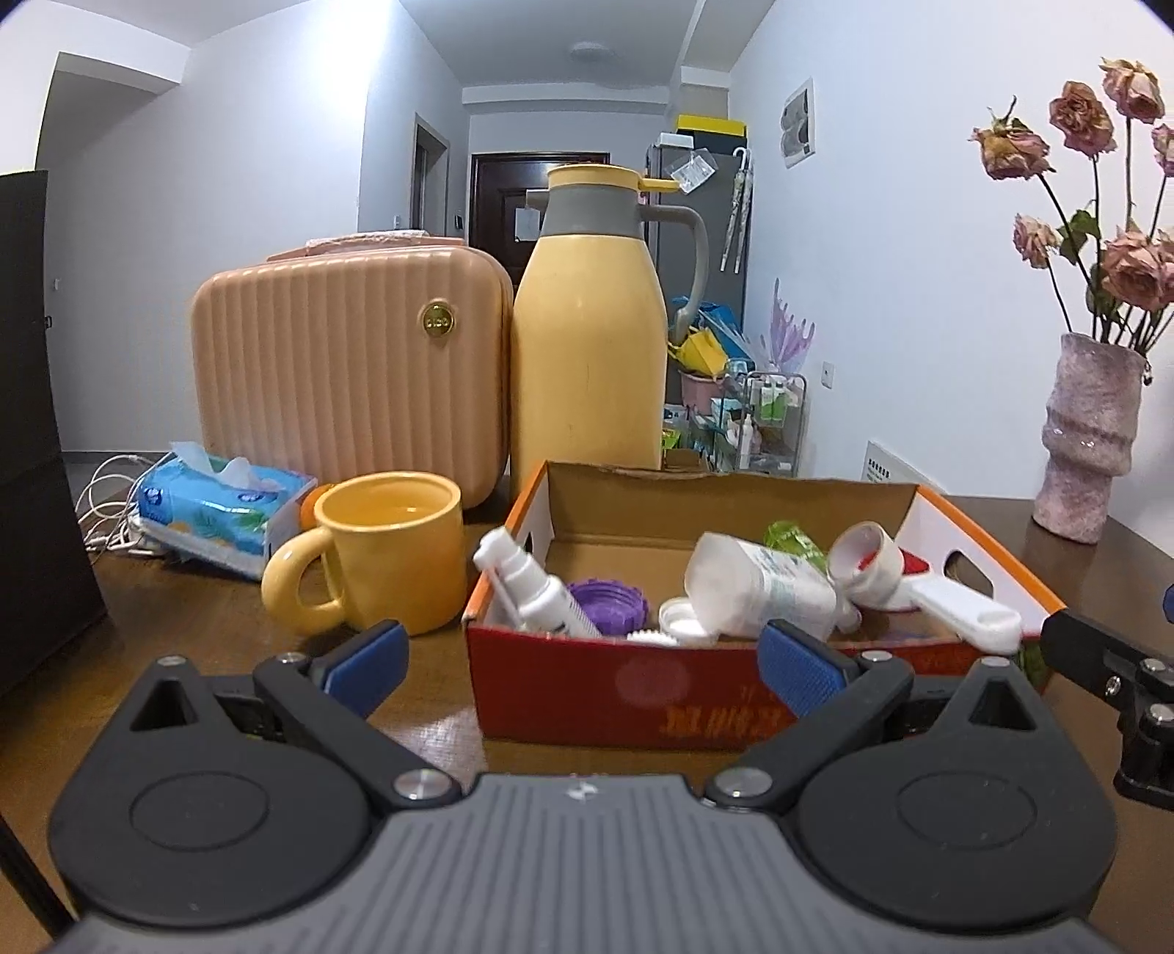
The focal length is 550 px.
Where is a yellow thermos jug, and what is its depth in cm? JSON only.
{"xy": [593, 329], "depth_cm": 41.9}
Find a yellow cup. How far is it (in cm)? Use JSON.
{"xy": [389, 534], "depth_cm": 29.1}
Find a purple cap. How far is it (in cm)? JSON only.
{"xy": [617, 607], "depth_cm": 32.8}
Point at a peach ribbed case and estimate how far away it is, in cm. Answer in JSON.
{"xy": [323, 376], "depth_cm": 41.8}
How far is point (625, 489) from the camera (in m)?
0.427
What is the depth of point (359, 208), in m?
2.237
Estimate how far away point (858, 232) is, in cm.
144.0
